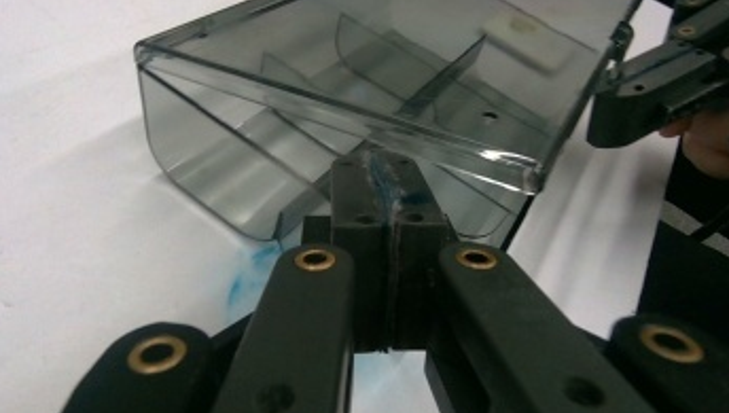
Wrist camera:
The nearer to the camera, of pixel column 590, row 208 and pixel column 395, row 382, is pixel column 395, row 382.
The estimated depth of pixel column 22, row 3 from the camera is 211 mm.
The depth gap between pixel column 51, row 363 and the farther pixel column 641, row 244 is 104 mm.
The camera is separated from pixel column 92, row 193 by 157 mm.
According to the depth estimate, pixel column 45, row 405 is 114 mm from the camera.
